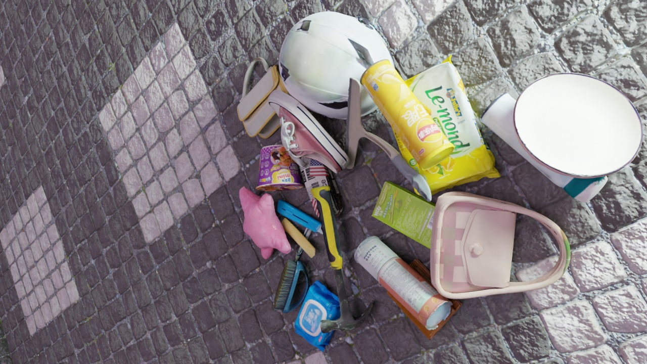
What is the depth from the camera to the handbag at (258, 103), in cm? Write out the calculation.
Opposite edges: (264, 60), (248, 136)
Real size across the line of sight ≈ 19.3 cm
Size in the image = √((264 - 248)² + (136 - 60)²) = 78 px
Focal length ≈ 460 px
Distance from the camera = focal length · real size / size in the image = 460 · 19.3 / 78 = 113.8 cm
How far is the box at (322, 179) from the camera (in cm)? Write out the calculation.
Opposite edges: (317, 161), (335, 216)
Real size across the line of sight ≈ 13.4 cm
Size in the image = √((335 - 317)² + (216 - 161)²) = 58 px
Distance from the camera = focal length · real size / size in the image = 460 · 13.4 / 58 = 106.3 cm
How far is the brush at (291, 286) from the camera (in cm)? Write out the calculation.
Opposite edges: (300, 261), (283, 312)
Real size across the line of sight ≈ 13.3 cm
Size in the image = √((300 - 283)² + (312 - 261)²) = 54 px
Distance from the camera = focal length · real size / size in the image = 460 · 13.3 / 54 = 113.3 cm
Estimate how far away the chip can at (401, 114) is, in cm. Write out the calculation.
Opposite edges: (371, 65), (439, 162)
Real size across the line of sight ≈ 22.0 cm
Size in the image = √((439 - 371)² + (162 - 65)²) = 118 px
Distance from the camera = focal length · real size / size in the image = 460 · 22.0 / 118 = 85.8 cm
